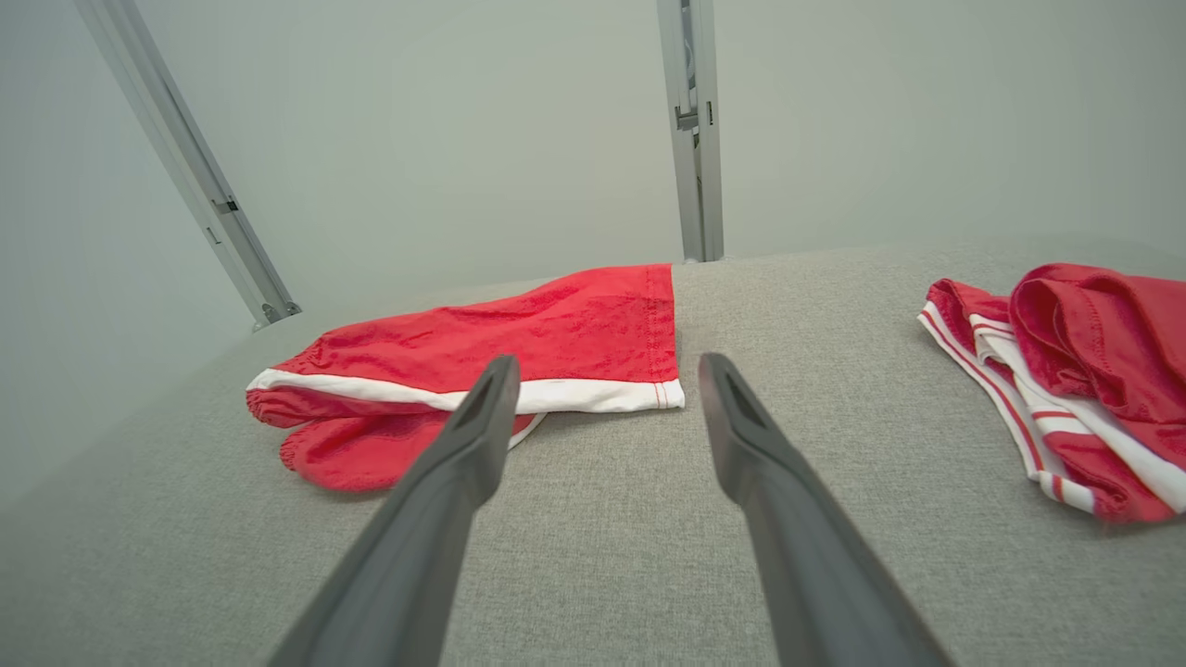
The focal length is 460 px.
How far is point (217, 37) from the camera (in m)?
0.829
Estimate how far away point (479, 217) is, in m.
0.910
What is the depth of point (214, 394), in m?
0.459
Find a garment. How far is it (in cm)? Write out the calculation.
Pixel: (372, 387)
Endpoints: (278, 426), (674, 336)
Size in the image = sqrt((674 - 278)^2 + (426 - 336)^2) = 406 px
Actual size ≈ 28.8 cm
Distance = focal length * actual size / size in the image = 460 * 28.8 / 406 = 32.6 cm
